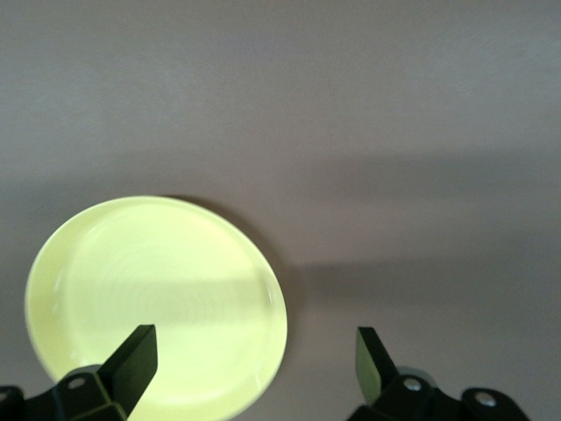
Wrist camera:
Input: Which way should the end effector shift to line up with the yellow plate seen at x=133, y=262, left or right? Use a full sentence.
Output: Horizontally, the yellow plate seen at x=133, y=262 is offset from the gripper to the left.
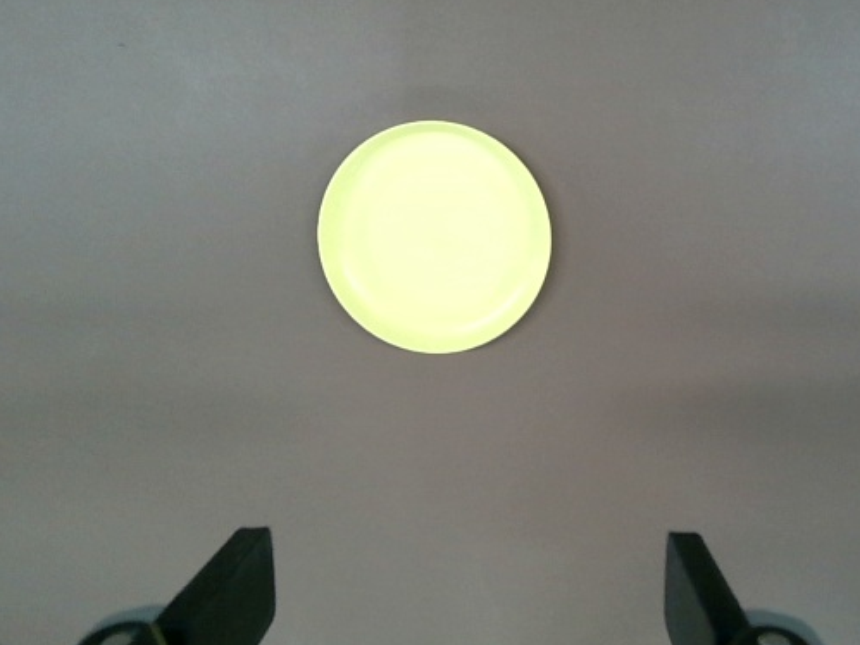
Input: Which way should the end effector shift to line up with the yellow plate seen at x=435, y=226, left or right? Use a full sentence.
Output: Horizontally, the yellow plate seen at x=435, y=226 is offset from the gripper to the left.
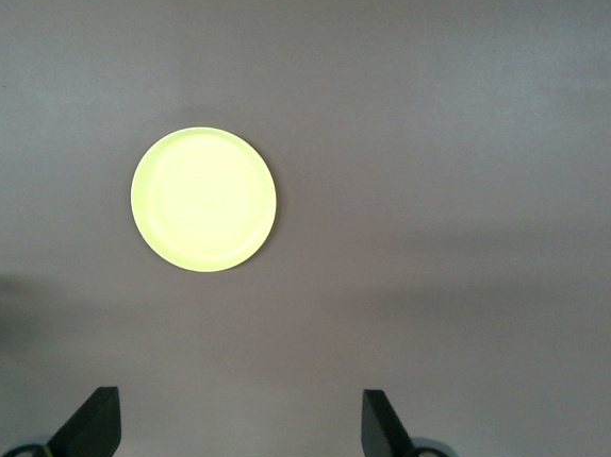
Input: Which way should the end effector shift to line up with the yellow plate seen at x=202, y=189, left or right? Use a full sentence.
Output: Horizontally, the yellow plate seen at x=202, y=189 is offset from the gripper to the left.
